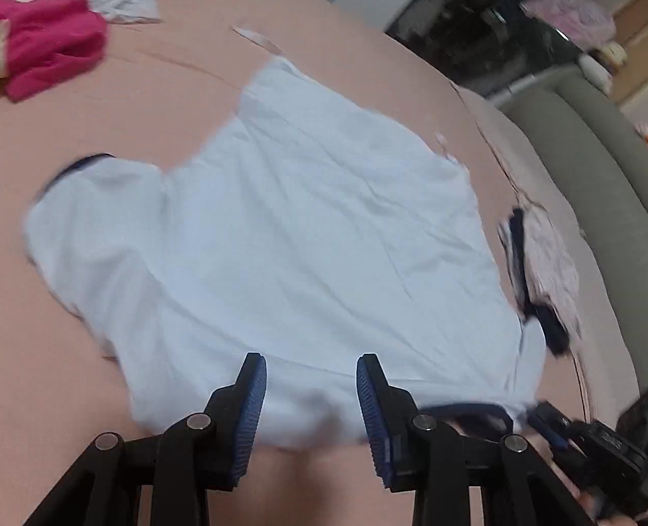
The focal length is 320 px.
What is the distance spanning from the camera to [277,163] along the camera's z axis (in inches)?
10.87

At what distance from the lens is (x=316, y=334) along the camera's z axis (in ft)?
0.70

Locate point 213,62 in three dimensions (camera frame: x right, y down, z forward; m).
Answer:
(-0.141, -0.266, 0.333)

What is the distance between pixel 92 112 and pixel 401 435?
1.094ft

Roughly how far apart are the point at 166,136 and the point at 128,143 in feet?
0.12

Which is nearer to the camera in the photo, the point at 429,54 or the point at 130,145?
the point at 130,145

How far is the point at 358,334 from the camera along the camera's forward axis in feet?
0.75

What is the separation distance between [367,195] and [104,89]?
0.998 ft

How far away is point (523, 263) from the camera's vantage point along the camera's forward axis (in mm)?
438

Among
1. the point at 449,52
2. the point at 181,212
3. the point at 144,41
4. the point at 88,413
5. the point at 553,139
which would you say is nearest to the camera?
the point at 88,413

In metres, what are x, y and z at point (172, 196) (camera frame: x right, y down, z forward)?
(-0.110, -0.050, 0.207)

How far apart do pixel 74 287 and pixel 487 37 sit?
2051 mm

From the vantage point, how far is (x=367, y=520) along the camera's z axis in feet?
0.58

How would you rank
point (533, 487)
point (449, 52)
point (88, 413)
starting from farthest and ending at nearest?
point (449, 52) > point (88, 413) > point (533, 487)

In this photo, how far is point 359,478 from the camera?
0.628 feet

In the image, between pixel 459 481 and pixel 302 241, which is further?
pixel 302 241

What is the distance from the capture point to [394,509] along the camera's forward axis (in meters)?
0.19

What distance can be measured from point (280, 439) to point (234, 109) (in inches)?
12.37

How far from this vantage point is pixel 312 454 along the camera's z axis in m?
0.18

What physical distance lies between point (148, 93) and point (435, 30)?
5.745 feet

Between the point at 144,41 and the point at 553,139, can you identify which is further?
the point at 553,139

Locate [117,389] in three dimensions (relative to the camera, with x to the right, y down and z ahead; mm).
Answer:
(-120, 73, 143)

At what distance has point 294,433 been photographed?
17.3 centimetres
